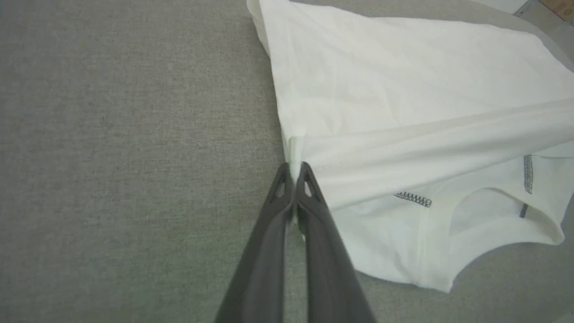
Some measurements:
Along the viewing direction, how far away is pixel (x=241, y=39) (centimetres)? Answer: 19.4 cm
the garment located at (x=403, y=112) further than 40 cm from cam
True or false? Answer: False
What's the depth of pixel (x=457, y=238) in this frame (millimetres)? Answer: 173 mm
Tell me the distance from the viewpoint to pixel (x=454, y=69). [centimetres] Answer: 22.7 cm
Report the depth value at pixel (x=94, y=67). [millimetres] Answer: 157 mm
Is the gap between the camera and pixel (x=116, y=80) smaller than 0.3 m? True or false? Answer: True
